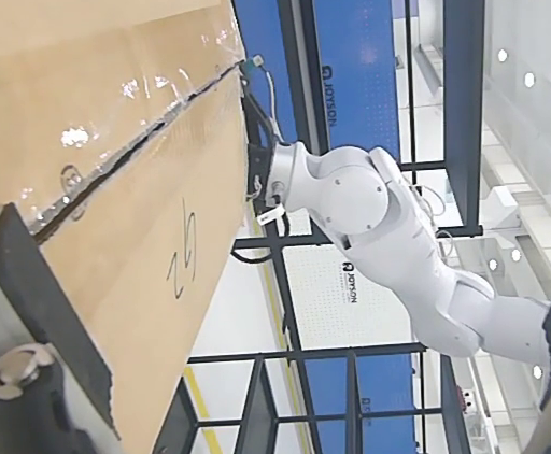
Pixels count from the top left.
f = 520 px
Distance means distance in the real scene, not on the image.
[INFO] far object pixel 222,389 vs pixel 146,128: Pixel 222,389
[INFO] point-to-point distance pixel 146,128–pixel 222,389: 248 centimeters
[INFO] pixel 509,142 distance to camera: 641 centimeters
[INFO] camera depth of pixel 524,324: 62 centimeters
[INFO] viewer distance to pixel 297,309: 370 centimeters
[INFO] pixel 325,384 camera range: 372 centimeters
[INFO] 3D dist pixel 113,245 to pixel 509,142: 704 centimeters
[INFO] camera-to-pixel 113,245 distance: 18 centimeters
